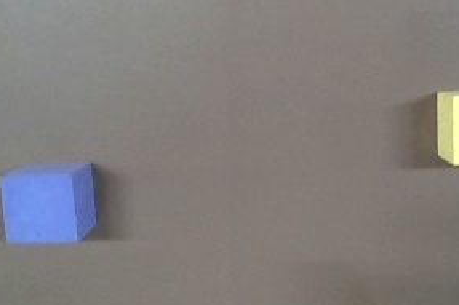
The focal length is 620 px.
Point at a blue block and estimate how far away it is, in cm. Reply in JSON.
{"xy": [50, 206], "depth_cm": 52.7}
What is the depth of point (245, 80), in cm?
57.2
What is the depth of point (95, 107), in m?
0.575
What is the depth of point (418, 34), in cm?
56.6
